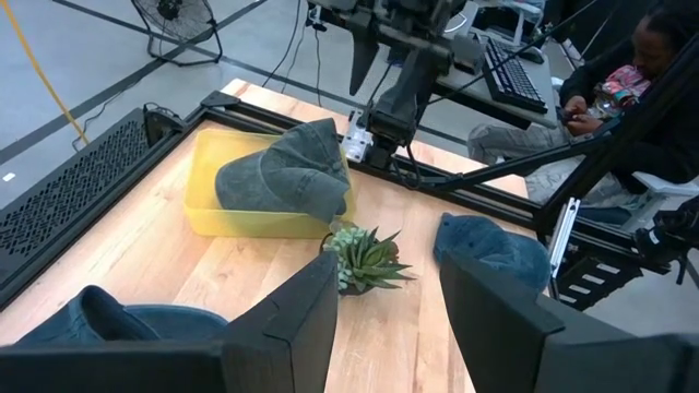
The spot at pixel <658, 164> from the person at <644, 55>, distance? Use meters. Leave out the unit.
0.370

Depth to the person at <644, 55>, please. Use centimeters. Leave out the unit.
116.7

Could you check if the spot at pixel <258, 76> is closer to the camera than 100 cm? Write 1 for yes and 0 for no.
0

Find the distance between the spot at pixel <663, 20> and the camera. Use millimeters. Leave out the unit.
1075

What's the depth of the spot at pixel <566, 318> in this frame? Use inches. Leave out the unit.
2.4

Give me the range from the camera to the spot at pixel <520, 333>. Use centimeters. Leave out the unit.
6.2

